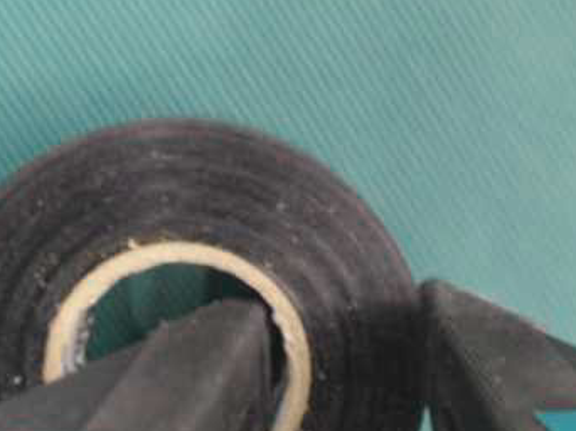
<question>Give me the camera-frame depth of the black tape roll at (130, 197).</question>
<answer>Estimated at 14.1 cm.</answer>
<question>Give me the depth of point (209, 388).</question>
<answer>Estimated at 11.3 cm.</answer>
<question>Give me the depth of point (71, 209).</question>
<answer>Estimated at 14.0 cm.</answer>
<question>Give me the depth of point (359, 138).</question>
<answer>Estimated at 16.1 cm.</answer>
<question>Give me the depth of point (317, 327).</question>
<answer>Estimated at 14.4 cm.</answer>
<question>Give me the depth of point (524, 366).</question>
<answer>Estimated at 11.5 cm.</answer>
